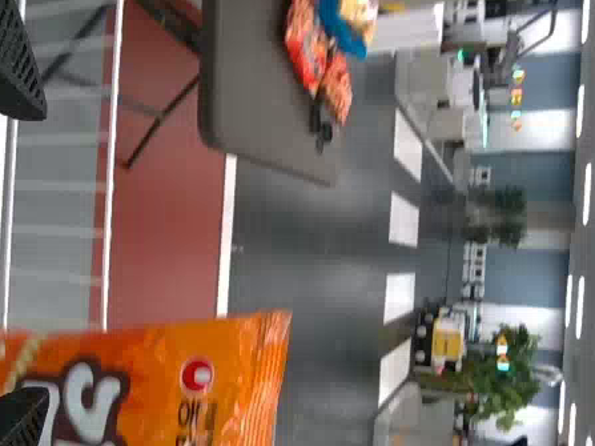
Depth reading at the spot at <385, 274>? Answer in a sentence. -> Looking through the camera, the spot at <385, 274> is about 528 cm away.
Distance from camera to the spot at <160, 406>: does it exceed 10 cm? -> Yep
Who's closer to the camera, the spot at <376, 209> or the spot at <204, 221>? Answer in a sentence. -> Of the spot at <376, 209> and the spot at <204, 221>, the shallower in depth is the spot at <204, 221>.
